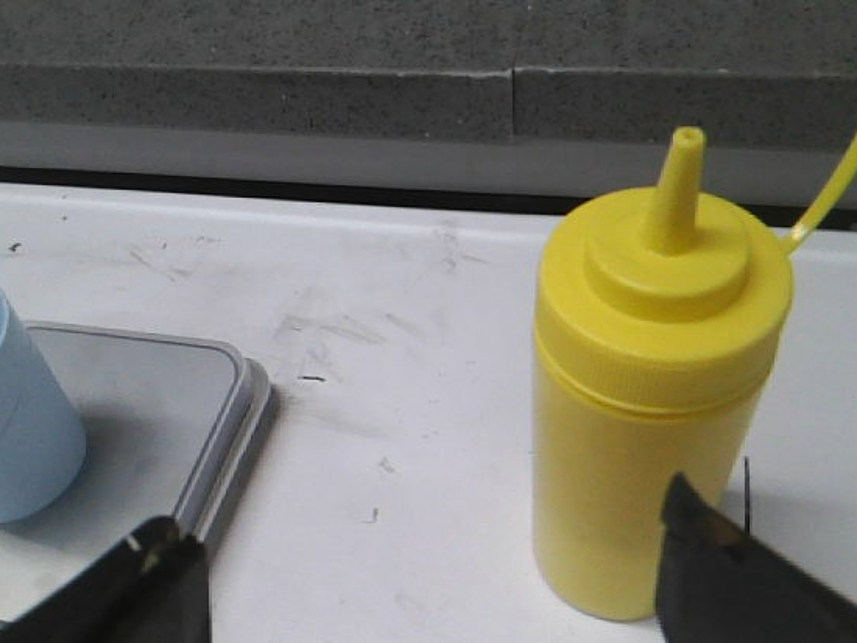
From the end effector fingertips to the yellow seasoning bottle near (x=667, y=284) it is 94 mm.
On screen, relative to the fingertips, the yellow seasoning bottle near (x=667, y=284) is higher.
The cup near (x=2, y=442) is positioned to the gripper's left.
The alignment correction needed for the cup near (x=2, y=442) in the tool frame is 150 mm to the left and 55 mm down.
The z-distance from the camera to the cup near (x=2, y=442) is 277 mm.
